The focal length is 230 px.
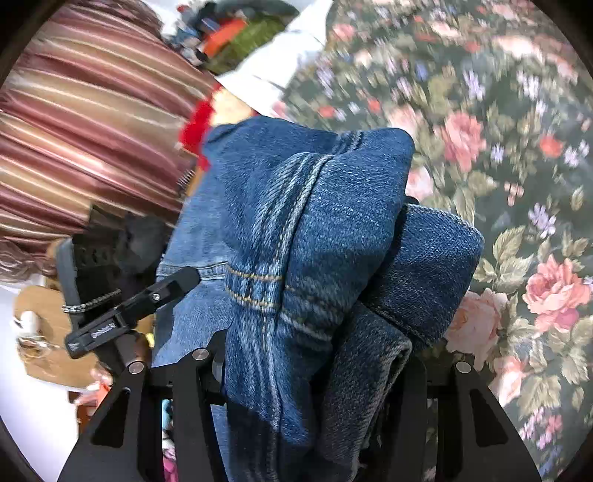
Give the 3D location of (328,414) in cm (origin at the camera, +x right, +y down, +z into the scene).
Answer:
(1.0, 5.7, 6.4)

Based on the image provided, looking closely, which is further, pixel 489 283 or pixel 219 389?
pixel 489 283

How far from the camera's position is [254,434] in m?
0.07

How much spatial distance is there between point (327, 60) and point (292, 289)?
39.7cm

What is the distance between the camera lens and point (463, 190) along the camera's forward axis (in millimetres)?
152

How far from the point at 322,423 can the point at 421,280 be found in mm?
62

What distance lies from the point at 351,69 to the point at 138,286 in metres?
1.33

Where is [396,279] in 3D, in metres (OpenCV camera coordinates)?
(0.034, 0.010, 0.073)

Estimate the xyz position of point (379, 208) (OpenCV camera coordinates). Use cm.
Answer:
(2.6, -1.3, 7.0)

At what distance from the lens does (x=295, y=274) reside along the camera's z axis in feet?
0.23

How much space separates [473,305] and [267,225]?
0.15 m

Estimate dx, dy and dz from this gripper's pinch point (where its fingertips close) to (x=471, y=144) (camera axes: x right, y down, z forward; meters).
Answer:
(0.151, -0.129, 0.011)

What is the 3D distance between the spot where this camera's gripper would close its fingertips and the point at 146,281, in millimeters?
1250

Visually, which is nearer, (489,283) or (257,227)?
(257,227)

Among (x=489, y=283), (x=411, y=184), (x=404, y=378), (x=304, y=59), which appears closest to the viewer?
(x=404, y=378)

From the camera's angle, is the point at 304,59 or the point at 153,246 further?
the point at 153,246

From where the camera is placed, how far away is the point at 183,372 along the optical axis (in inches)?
2.61

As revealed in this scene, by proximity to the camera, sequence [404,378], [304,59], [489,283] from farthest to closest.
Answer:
1. [304,59]
2. [489,283]
3. [404,378]

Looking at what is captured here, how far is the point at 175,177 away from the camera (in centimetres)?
139.2

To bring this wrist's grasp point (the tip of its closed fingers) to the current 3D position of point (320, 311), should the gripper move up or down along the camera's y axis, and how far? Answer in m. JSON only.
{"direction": "up", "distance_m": 0.018}

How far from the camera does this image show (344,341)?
0.07 metres

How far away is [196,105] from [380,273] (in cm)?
177.6

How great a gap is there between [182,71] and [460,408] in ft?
6.07

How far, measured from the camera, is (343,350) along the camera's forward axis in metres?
0.07

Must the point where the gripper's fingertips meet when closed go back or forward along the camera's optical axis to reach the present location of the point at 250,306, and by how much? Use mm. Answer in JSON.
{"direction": "back", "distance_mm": 55}

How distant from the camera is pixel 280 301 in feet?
0.23

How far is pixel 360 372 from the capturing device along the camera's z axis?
63 millimetres
